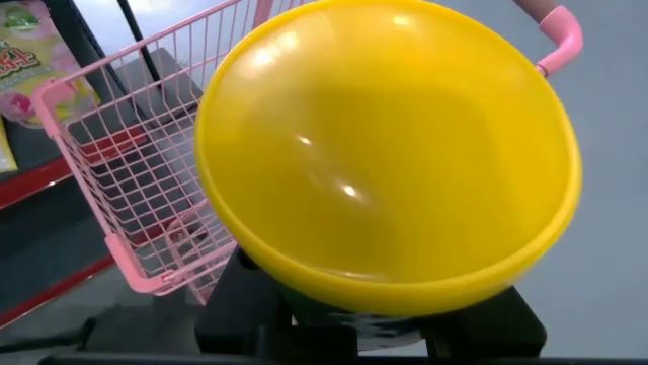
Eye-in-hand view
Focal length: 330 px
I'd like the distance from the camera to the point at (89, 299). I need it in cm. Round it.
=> 94
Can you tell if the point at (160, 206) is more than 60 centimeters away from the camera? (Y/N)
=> Y
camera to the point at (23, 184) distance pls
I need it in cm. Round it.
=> 58
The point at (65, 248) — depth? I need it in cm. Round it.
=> 89
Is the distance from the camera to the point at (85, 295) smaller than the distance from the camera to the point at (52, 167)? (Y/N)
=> N
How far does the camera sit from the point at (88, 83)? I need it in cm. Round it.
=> 61
